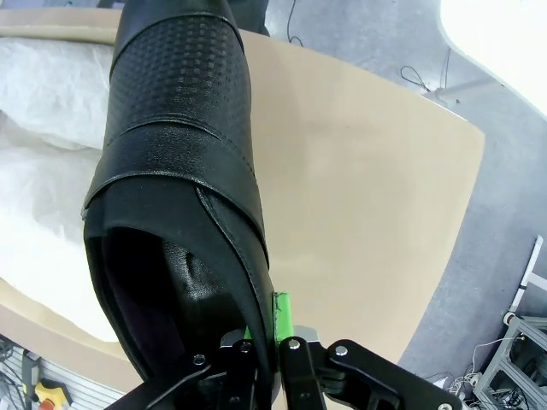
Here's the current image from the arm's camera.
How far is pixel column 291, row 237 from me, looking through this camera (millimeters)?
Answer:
Pixel column 291, row 237 sits about 398 millimeters away.
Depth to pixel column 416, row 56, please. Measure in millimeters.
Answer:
1180 millimeters, roughly.
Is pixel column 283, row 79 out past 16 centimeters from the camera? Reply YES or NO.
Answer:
YES
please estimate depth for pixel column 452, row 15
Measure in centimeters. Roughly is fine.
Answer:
The camera is 35 centimeters from pixel column 452, row 15.
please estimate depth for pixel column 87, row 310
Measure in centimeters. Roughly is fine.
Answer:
33 centimeters.
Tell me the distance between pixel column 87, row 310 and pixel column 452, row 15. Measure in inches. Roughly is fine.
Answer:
It comes to 26 inches.
